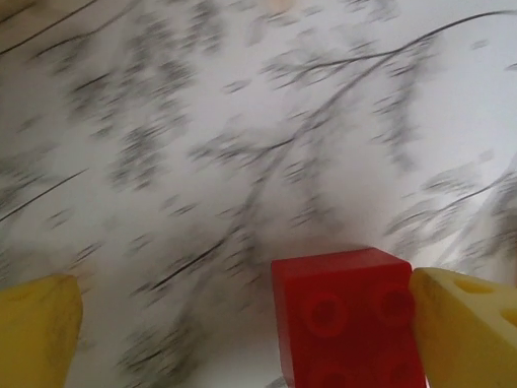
<question>Could you tell me the side and height adjustment to line the gripper up with the floral-printed table cover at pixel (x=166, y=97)?
a. right by 2.1 cm, up by 3.5 cm
b. left by 2.1 cm, up by 3.5 cm
c. right by 2.1 cm, down by 3.5 cm
d. left by 2.1 cm, down by 3.5 cm</question>
<answer>b</answer>
<question>Tell me whether the red lego sits left of the fingers.
a. No
b. Yes</question>
<answer>a</answer>
<question>How far does the hand need to go straight ahead to be even with the floral-printed table cover?
a. 14.7 cm
b. 3.7 cm
c. 1.9 cm
d. 7.4 cm</question>
<answer>b</answer>
